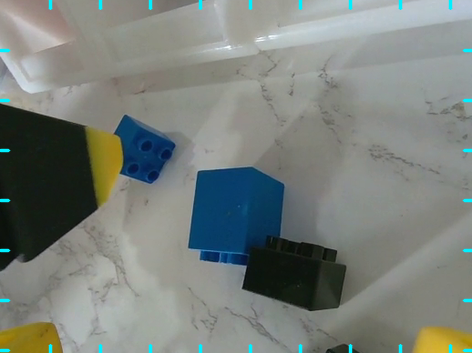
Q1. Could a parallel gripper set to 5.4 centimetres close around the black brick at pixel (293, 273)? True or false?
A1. True.

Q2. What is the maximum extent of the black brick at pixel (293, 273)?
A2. 4.2 centimetres.

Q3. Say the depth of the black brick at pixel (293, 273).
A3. 13.6 centimetres.

